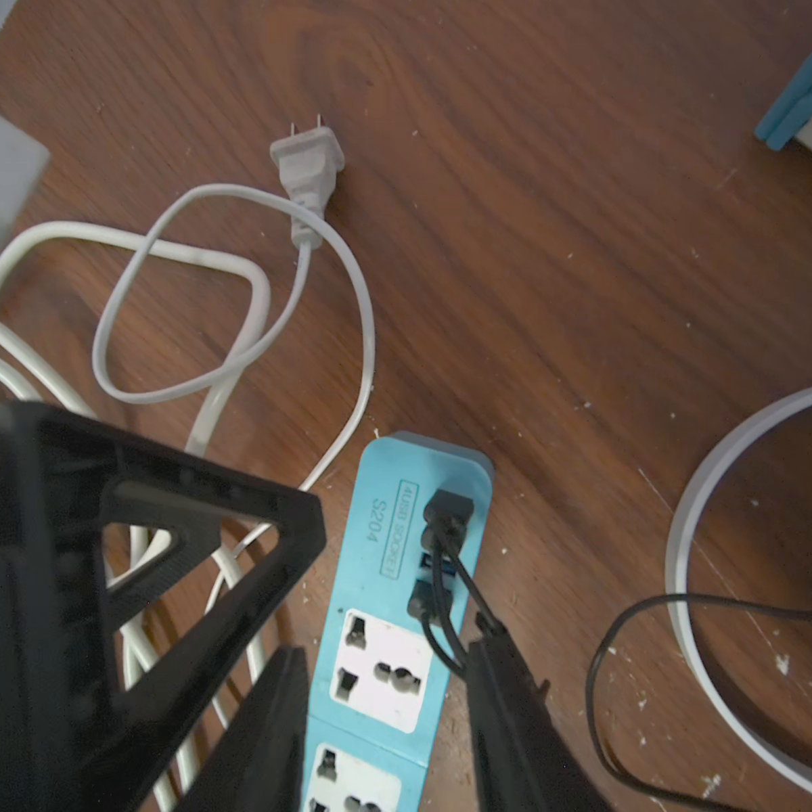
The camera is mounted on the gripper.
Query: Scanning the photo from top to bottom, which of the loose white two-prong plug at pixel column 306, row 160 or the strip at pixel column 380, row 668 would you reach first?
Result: the loose white two-prong plug
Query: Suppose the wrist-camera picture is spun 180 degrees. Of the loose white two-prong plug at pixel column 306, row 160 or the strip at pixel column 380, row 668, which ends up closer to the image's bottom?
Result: the loose white two-prong plug
